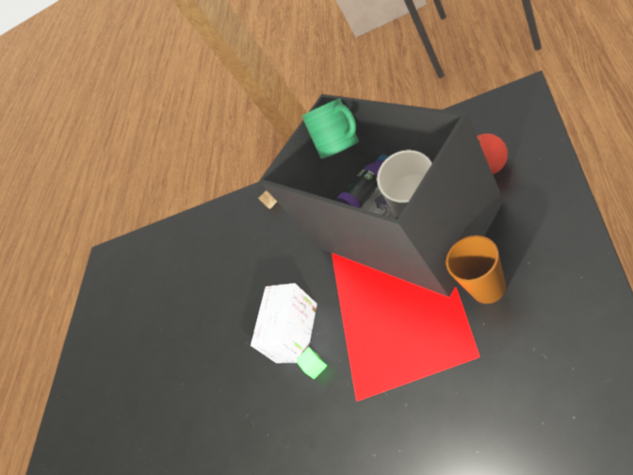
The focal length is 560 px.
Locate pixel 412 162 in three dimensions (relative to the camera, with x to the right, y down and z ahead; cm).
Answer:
(15.6, -12.3, 91.0)

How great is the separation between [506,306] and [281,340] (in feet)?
1.191

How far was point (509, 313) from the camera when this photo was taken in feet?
2.751

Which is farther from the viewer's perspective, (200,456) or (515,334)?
(200,456)

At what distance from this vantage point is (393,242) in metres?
0.828

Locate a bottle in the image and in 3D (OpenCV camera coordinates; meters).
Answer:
(363, 185), at (0.080, -0.090, 0.960)

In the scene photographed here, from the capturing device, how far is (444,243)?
84.7 centimetres

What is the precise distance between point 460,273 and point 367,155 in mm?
343

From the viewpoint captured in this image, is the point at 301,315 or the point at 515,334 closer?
the point at 515,334

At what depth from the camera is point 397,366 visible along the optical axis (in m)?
0.885

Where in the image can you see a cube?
(311, 363)

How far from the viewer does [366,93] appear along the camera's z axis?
95.43 inches

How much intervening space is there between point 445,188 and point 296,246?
0.415 meters

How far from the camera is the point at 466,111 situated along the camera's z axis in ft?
3.648

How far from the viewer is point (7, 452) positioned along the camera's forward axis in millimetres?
2302

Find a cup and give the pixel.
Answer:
(475, 265)

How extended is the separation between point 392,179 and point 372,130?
114 millimetres

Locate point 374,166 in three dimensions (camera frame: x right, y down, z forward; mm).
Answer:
(102, -125, 981)

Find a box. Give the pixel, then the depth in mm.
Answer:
(284,323), 941 mm

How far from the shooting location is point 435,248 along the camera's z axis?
83.3 centimetres
